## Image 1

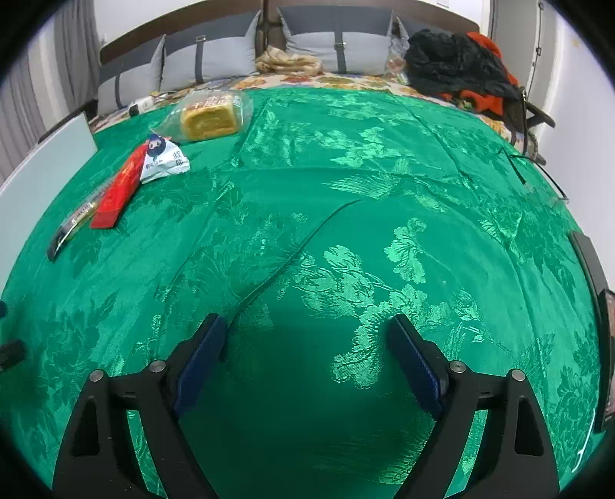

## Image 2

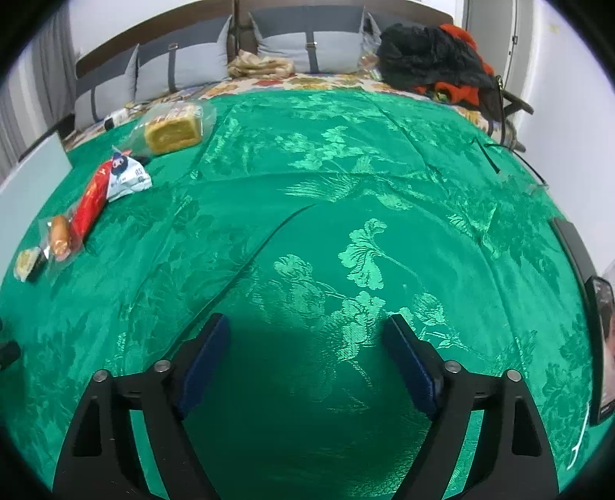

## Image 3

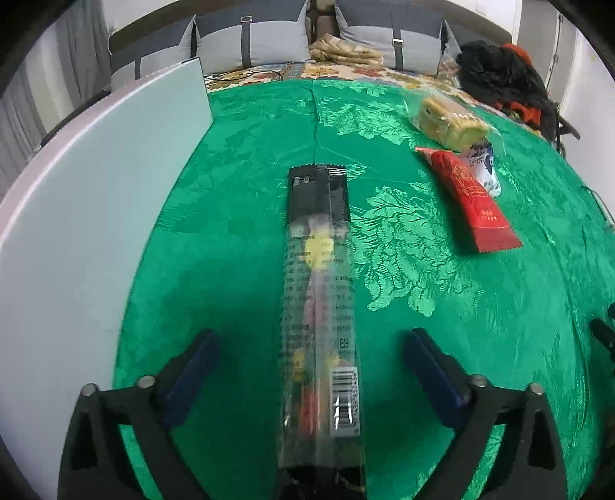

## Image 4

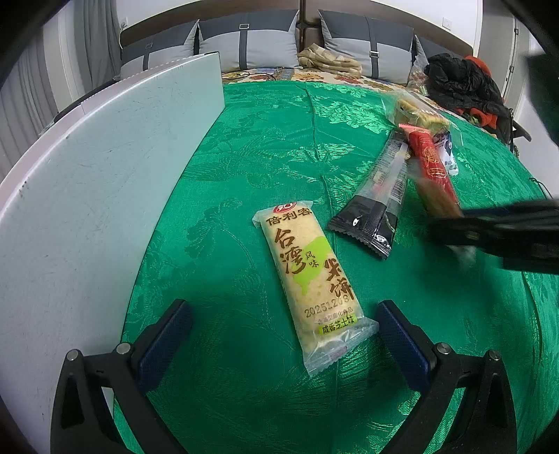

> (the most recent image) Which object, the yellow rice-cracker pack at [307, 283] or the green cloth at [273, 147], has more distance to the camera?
green cloth
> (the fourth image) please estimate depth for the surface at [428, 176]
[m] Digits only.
0.160
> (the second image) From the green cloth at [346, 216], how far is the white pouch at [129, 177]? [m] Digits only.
0.221
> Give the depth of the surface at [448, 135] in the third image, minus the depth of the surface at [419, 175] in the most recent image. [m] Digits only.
0.028
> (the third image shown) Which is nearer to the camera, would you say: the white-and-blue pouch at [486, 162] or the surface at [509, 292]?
surface at [509, 292]
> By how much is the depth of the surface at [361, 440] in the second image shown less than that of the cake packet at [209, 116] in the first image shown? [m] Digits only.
0.154
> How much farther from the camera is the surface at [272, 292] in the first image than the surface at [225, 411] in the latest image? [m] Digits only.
0.052
